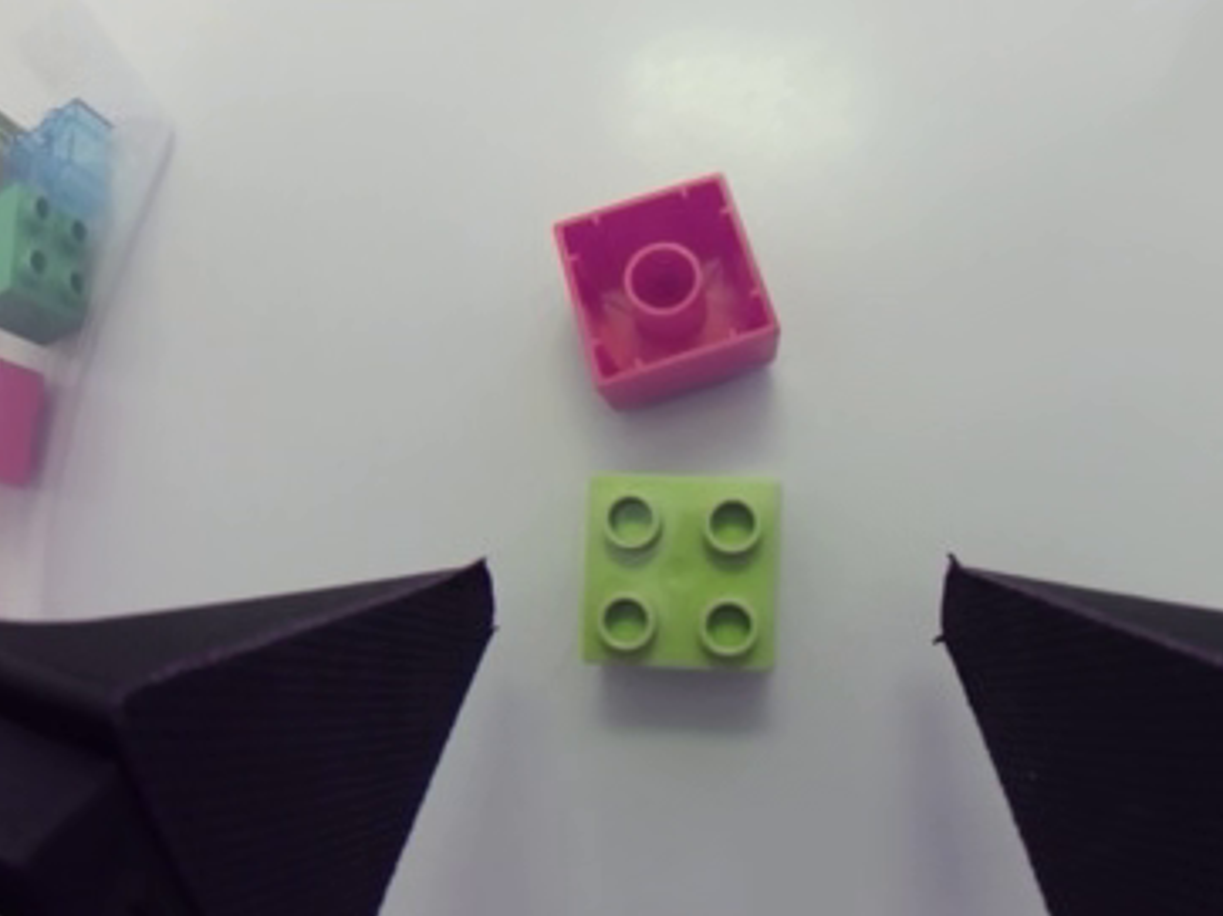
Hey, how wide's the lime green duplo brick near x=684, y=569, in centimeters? About 3.0 centimeters, judging by the image.
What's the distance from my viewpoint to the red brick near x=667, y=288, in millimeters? It's about 135 millimeters away.
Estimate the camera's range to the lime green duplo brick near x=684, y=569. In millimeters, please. 120 millimeters from the camera.
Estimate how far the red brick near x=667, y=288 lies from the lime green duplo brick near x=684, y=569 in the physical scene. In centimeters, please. Just about 4.9 centimeters.
